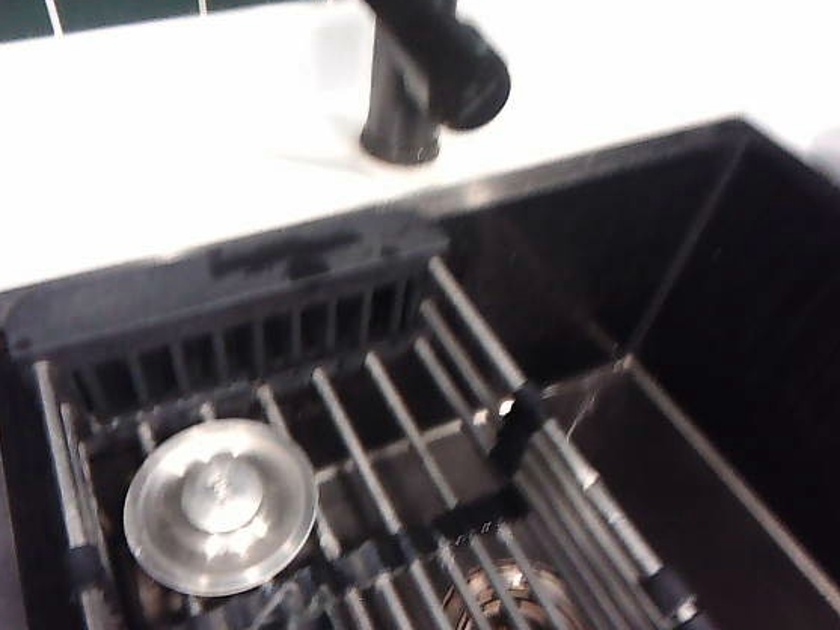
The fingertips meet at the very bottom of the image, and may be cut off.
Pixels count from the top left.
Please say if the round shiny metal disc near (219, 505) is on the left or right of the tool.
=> Left
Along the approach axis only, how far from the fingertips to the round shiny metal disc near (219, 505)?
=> Around 16.7 centimetres
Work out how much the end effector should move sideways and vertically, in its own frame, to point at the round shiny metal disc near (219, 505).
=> Left 6.0 centimetres and down 13.3 centimetres
